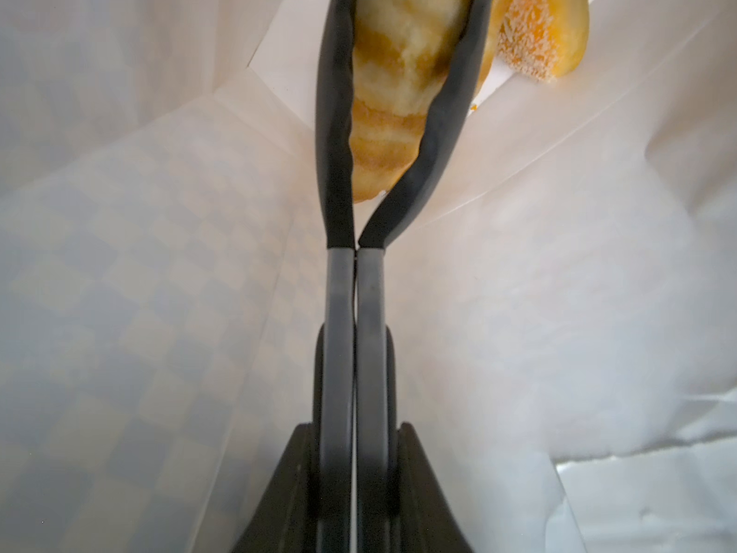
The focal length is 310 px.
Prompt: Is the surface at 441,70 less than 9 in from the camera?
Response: yep

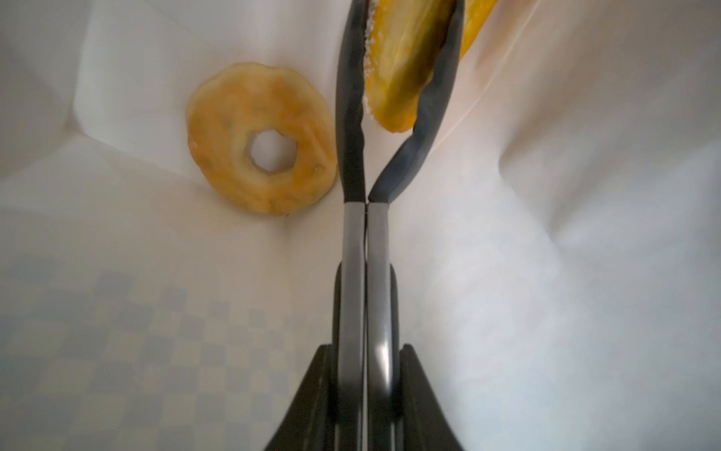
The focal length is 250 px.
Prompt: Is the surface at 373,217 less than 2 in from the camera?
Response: nope

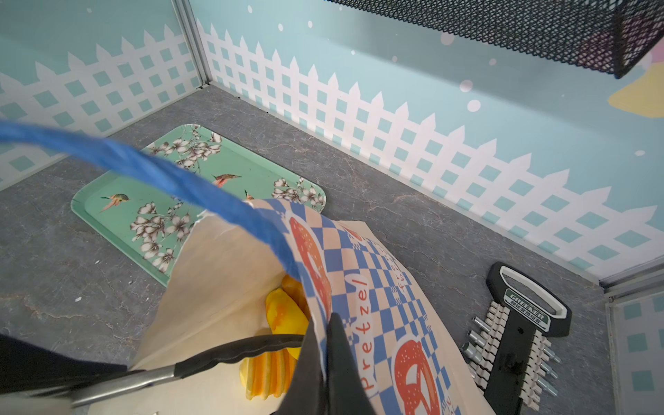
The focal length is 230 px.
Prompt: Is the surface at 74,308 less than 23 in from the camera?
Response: yep

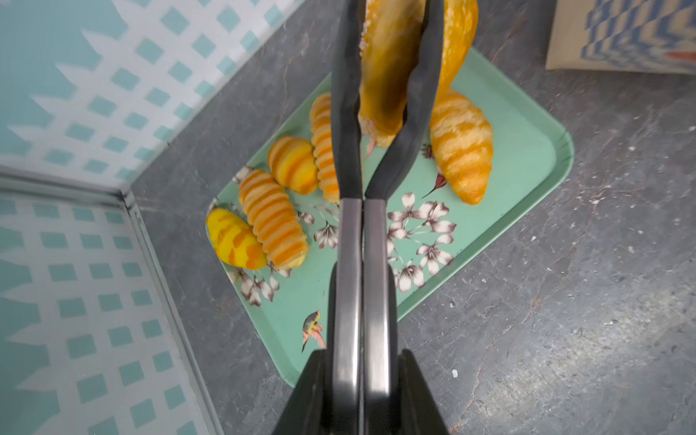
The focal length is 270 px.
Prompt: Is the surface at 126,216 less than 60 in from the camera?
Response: yep

